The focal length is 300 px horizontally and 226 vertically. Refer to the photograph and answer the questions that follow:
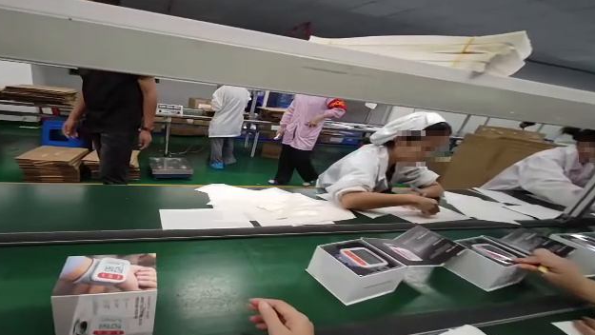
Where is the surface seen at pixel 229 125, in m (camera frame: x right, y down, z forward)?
(-0.780, -0.638, 3.333)

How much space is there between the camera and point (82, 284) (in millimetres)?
311

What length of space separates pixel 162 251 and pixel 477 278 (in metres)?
0.711

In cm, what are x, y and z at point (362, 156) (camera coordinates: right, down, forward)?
(23.7, -5.6, 125.6)

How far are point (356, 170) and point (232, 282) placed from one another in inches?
30.32

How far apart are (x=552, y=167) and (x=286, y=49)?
204.4 cm

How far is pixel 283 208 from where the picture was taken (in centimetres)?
95.2

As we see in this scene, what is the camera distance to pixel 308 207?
100.3 cm

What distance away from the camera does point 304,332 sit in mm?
399

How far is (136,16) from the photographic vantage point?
196mm

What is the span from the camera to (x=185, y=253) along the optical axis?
0.636 meters

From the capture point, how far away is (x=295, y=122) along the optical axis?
3122 mm

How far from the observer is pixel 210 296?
0.503m

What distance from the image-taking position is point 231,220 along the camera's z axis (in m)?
0.787

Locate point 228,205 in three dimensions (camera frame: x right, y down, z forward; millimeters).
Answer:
(-213, 156, 890)
